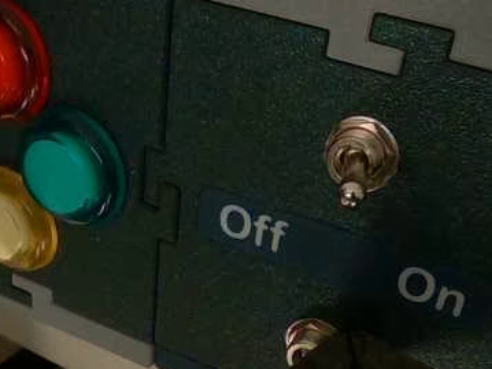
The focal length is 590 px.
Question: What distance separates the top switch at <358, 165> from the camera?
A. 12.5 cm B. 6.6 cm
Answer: A

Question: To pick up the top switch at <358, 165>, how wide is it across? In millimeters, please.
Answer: 16 mm

